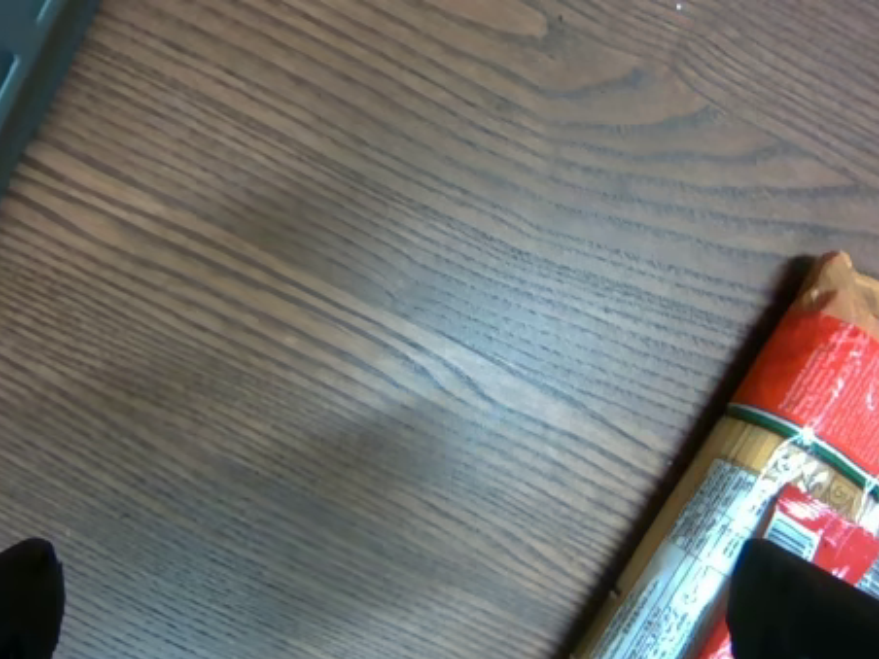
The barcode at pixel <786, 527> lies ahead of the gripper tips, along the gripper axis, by 8.2 cm.
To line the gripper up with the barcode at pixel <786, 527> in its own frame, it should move 12.7 cm to the right and 6.4 cm down.
